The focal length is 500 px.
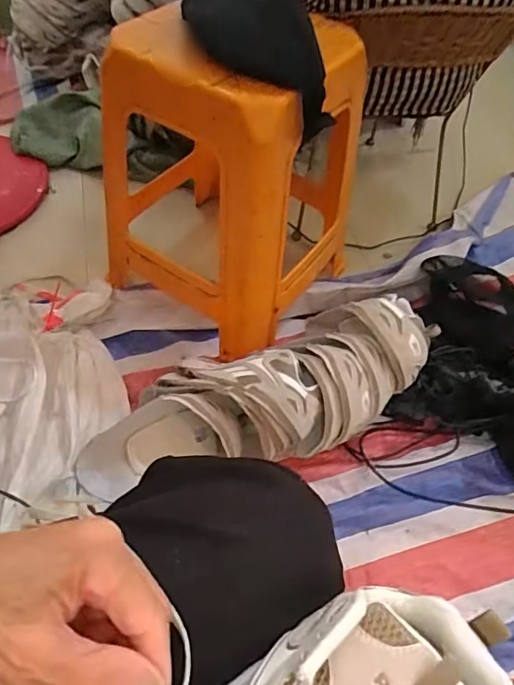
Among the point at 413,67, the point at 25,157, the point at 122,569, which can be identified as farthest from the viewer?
the point at 25,157

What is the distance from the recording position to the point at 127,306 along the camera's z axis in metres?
0.971

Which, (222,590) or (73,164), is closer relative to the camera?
(222,590)

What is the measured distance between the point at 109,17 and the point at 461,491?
1.297 metres

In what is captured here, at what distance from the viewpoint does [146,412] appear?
736 mm

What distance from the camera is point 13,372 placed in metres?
0.843

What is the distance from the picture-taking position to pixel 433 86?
0.908 m

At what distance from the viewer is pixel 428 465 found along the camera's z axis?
812 mm

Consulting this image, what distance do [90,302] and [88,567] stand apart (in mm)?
774

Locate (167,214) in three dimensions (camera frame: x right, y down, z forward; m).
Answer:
(-0.205, -0.292, 1.137)

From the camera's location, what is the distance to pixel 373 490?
80.5 cm

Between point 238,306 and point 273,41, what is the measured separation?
0.483 metres

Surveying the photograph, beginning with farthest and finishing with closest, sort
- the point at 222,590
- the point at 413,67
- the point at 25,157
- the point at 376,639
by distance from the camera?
the point at 25,157
the point at 413,67
the point at 222,590
the point at 376,639

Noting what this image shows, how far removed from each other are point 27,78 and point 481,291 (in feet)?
4.110

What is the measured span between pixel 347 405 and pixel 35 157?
91.5 centimetres

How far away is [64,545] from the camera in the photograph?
222 millimetres

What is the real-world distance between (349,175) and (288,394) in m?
0.435

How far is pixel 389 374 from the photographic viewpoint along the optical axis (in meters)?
0.812

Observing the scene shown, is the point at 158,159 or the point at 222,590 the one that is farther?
the point at 158,159

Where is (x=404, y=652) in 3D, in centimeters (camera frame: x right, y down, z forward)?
(7.2, 15.2, 25.4)

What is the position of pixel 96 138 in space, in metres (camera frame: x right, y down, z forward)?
(-0.363, -0.462, 1.118)

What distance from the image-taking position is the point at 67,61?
122.5cm

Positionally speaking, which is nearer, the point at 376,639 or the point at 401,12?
the point at 376,639
